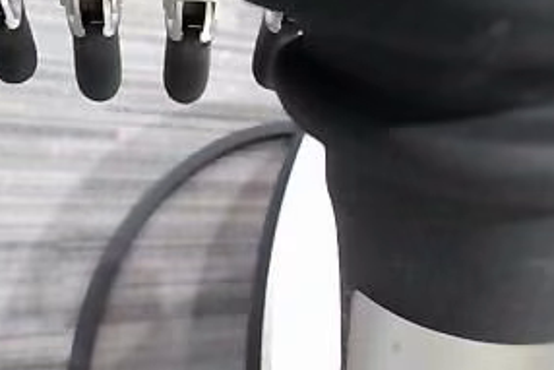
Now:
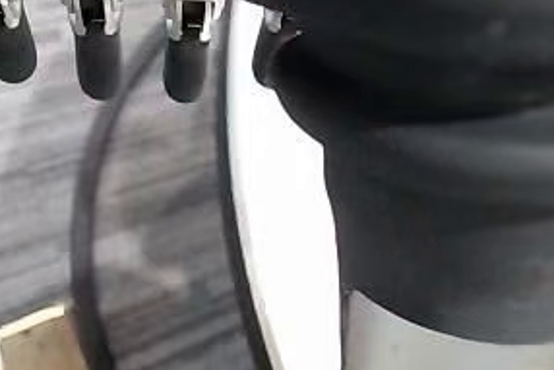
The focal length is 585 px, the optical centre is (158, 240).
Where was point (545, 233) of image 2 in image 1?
on the gripper
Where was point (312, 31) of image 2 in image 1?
on the gripper
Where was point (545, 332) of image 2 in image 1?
on the gripper
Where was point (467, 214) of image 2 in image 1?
on the gripper
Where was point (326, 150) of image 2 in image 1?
on the gripper
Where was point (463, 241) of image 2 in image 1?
on the gripper
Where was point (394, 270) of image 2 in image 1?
on the gripper
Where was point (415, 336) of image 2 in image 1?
on the gripper
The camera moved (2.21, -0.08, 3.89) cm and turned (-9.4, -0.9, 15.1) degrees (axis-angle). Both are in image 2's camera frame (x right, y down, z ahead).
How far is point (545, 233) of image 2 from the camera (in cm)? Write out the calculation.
Match in image 1: it moves with the camera, so can't triangulate
Depth by eye ≈ 5.8 cm
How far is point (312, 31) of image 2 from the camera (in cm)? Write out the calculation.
Match in image 1: it moves with the camera, so can't triangulate
Depth by eye ≈ 6.2 cm
